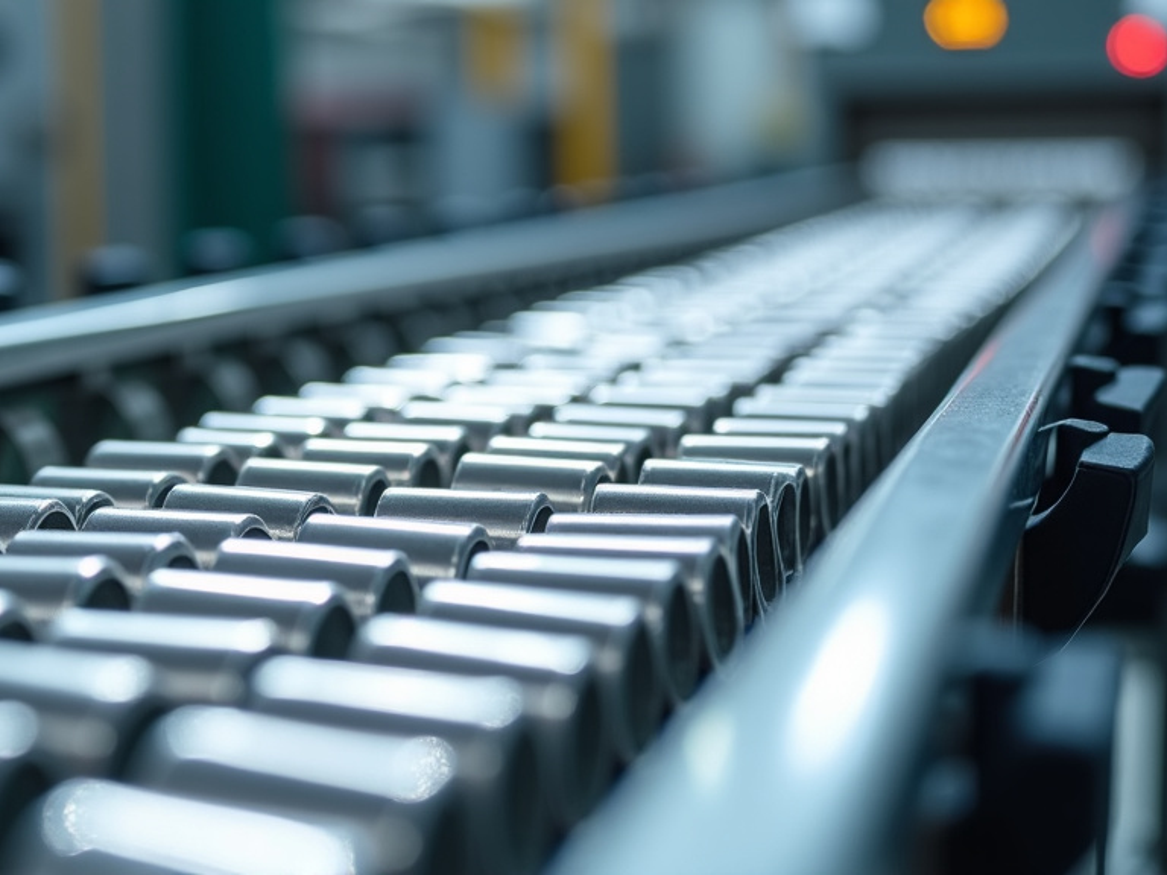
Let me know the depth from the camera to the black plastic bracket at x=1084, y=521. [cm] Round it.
The black plastic bracket at x=1084, y=521 sits about 79cm away.

